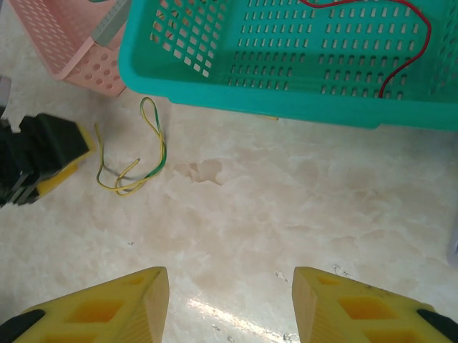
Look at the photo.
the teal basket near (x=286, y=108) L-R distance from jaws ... 3.4 cm right
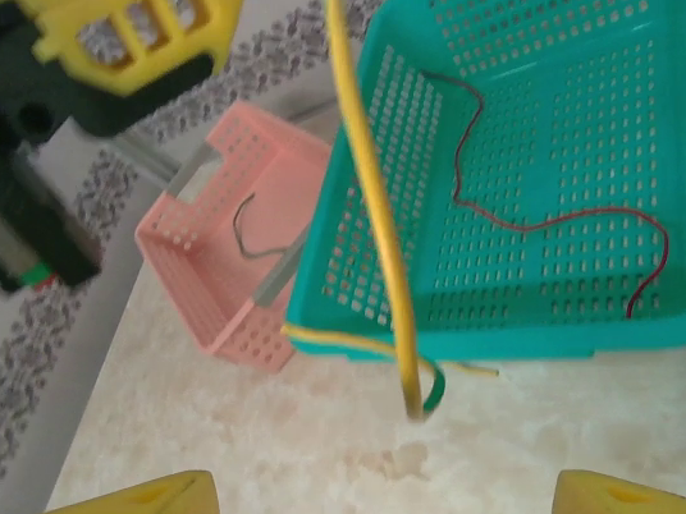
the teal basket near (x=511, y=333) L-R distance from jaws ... 6.2 cm right
